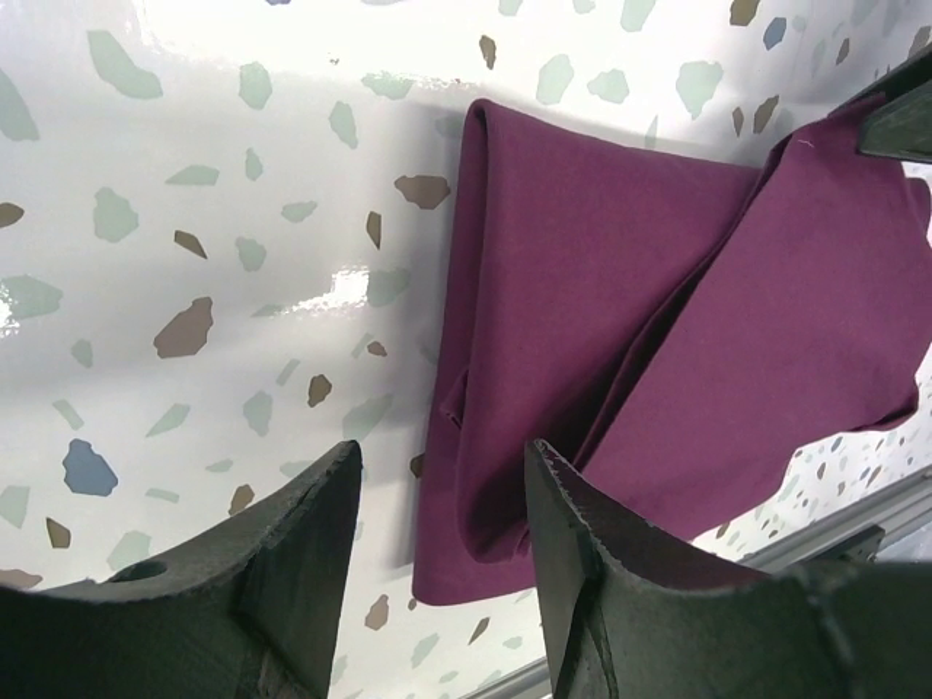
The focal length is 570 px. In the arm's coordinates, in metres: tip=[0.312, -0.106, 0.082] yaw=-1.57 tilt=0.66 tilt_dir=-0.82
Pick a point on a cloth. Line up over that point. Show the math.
Cloth: at (674, 302)
Where the gripper would land: (352, 351)
Error right in the image: about 0.120 m
Error up in the image: about 0.011 m
Image right, in the arm's axes = (cos(yaw), sin(yaw)) = (cos(-1.57), sin(-1.57)) = (0.001, -1.000)
Image up, in the arm's axes = (-sin(yaw), cos(yaw)) = (1.000, 0.001)
Move = error right * image right + error up * image up = 0.120 * (0.001, -1.000) + 0.011 * (1.000, 0.001) = (0.011, -0.120) m
New position = tip + move = (0.312, -0.106) + (0.011, -0.120) = (0.323, -0.226) m
Distance to move = sqrt(0.011^2 + (-0.120)^2) = 0.121 m
Lined up already (within 0.02 m)? 0.121 >= 0.02, so no
